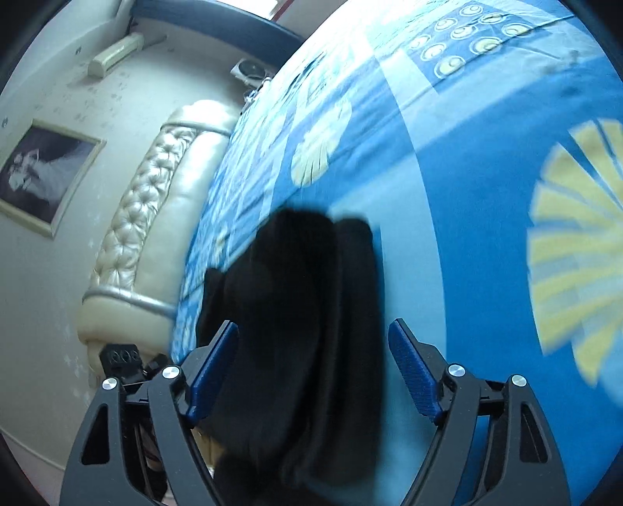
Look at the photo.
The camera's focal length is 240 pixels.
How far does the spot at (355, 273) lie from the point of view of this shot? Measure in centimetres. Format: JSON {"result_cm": 15.0}
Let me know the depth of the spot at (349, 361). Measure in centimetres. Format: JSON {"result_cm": 13.2}
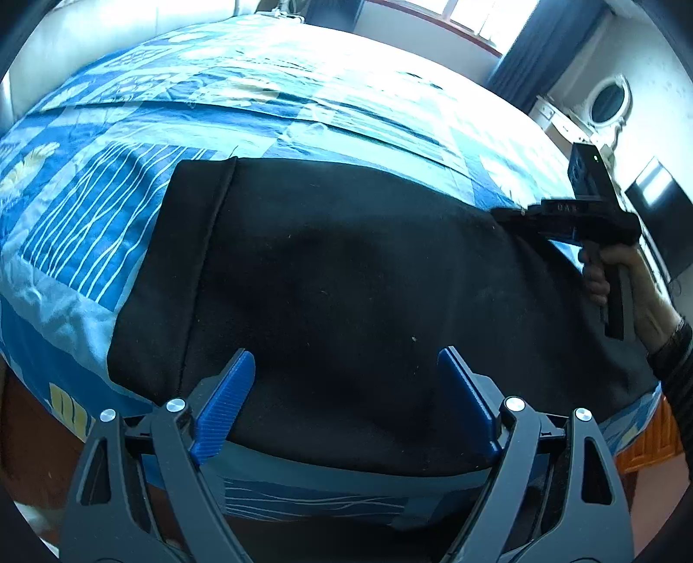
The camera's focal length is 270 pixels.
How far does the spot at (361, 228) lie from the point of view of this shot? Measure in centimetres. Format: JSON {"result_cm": 14.9}
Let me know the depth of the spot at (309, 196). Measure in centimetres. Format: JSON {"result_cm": 15.2}
